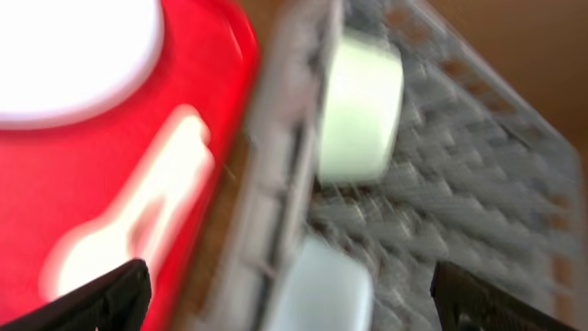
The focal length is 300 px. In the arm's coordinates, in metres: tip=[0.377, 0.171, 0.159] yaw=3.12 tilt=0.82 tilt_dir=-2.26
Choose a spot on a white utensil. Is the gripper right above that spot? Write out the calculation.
White utensil: pixel (158, 196)
Going straight down, the gripper lands at: (177, 242)
Offset right in the image ≈ -0.017 m
Offset up in the image ≈ 0.033 m
Image right, in the arm's axes = (cos(yaw), sin(yaw)) = (cos(3.12), sin(3.12)) = (-1.000, 0.022)
Image up, in the arm's axes = (-sin(yaw), cos(yaw)) = (-0.022, -1.000)
Move = offset right × image right + offset up × image up = -0.017 × (-1.000, 0.022) + 0.033 × (-0.022, -1.000) = (0.016, -0.033) m
Goal = tip + move = (0.377, 0.171) + (0.016, -0.033) = (0.393, 0.138) m
Distance to move = √(0.016² + (-0.033)²) = 0.037 m
Lined up (within 0.02 m)? 0.037 ≥ 0.02, so no
